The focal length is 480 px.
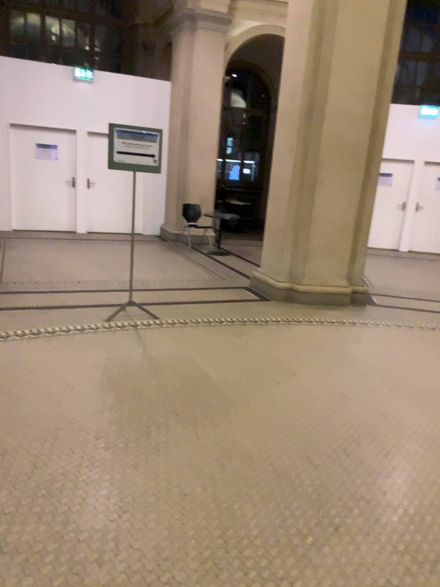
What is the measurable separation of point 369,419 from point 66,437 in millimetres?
1876

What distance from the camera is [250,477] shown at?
2.46m

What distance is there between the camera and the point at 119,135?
443cm

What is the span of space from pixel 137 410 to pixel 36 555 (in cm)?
120

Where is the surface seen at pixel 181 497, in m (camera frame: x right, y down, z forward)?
(-0.18, 0.98, 2.26)

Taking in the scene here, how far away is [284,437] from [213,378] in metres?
0.87

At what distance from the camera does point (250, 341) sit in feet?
14.6

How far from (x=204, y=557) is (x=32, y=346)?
100 inches

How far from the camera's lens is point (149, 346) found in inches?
163

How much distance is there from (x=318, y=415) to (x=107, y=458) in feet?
4.51

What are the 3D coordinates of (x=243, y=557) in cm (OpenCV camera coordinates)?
(10, 109, 195)

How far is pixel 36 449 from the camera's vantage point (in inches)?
101

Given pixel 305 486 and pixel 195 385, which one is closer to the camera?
pixel 305 486

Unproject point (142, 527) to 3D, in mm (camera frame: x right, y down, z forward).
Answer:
(-328, 1023, 2061)

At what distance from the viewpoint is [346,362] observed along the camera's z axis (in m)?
4.10

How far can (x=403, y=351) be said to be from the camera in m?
4.50

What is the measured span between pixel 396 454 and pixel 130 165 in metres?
3.26

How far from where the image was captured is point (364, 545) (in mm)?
2057

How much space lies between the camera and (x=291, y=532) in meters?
2.10
